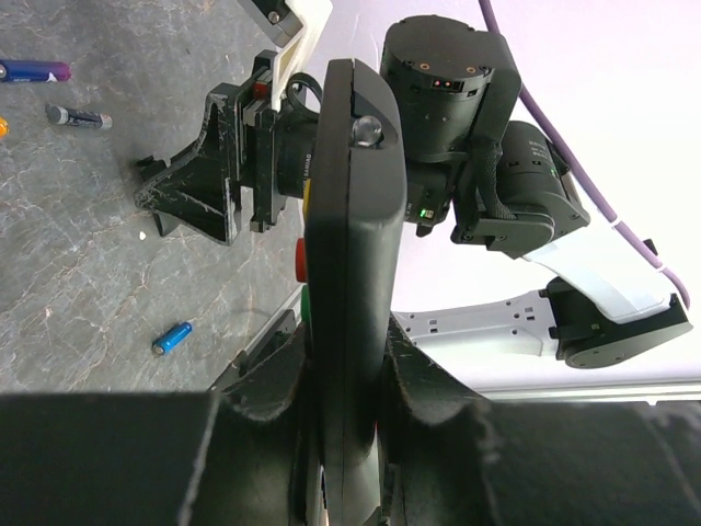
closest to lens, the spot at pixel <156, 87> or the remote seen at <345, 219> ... remote seen at <345, 219>
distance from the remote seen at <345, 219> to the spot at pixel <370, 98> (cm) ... 3
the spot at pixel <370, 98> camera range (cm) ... 8
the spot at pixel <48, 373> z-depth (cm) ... 22
